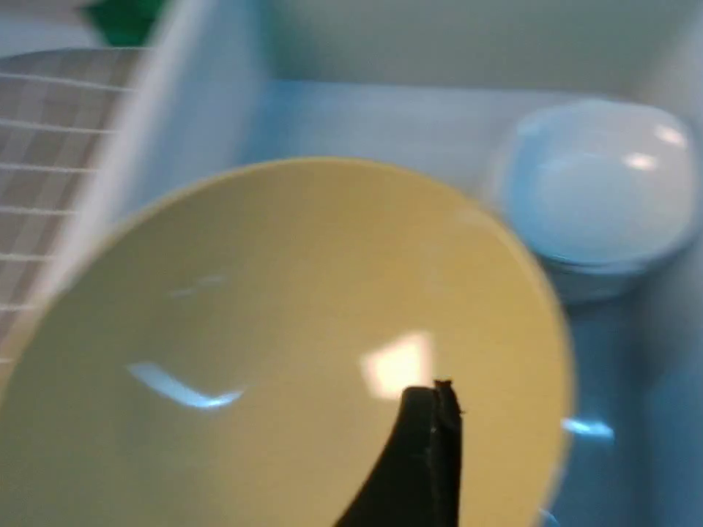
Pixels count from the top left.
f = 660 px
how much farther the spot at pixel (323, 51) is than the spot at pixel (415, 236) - 0.240 meters
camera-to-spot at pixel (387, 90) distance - 0.594 meters
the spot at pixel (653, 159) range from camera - 0.441 meters
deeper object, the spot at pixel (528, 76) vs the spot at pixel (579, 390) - The spot at pixel (528, 76)
